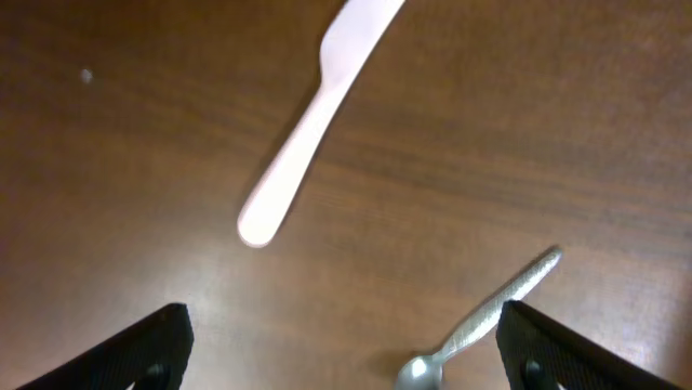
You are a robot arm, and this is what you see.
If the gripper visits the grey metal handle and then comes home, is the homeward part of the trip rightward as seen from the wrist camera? no
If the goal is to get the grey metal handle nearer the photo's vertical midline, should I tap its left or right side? right
